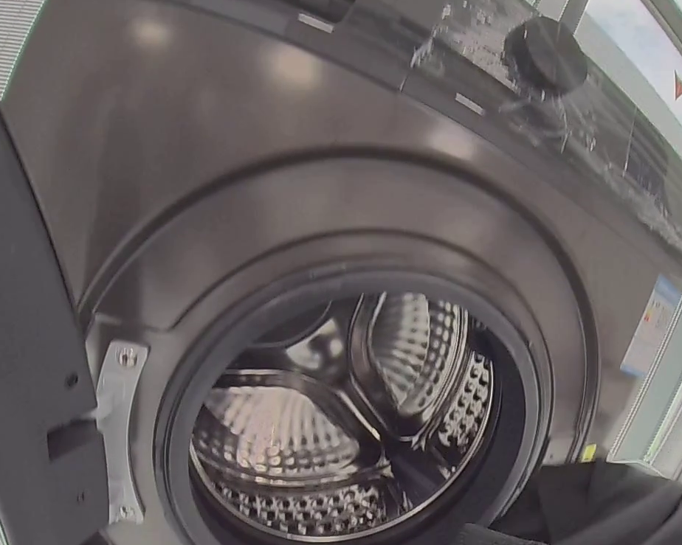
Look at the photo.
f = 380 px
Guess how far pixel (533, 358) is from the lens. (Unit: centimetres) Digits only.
29.2
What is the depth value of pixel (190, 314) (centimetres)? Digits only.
23.3
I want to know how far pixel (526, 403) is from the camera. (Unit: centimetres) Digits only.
29.6
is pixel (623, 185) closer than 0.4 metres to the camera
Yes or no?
Yes.
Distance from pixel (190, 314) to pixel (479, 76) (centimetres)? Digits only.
22.7
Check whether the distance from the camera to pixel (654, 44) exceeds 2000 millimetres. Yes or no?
No.
